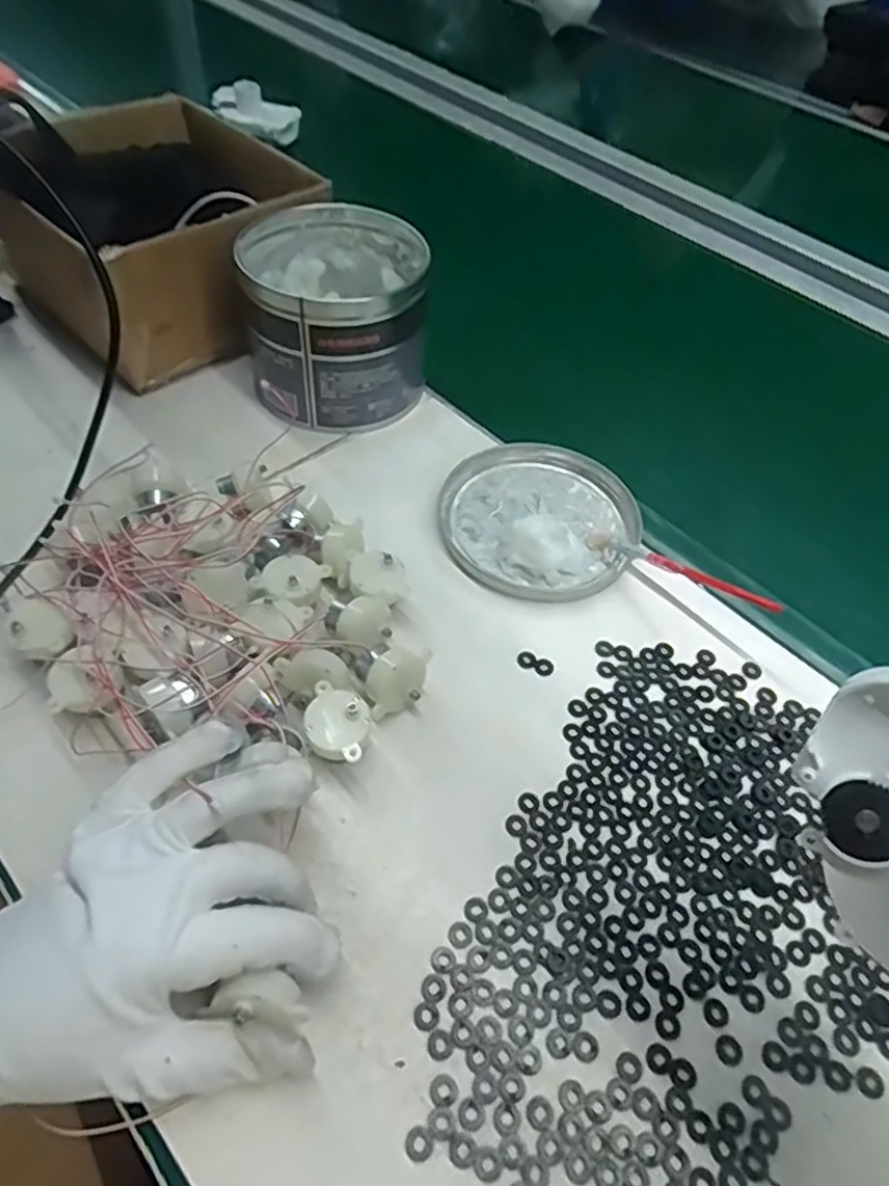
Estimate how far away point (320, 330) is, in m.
0.462
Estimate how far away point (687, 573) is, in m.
0.415
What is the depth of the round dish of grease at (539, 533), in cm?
46.5
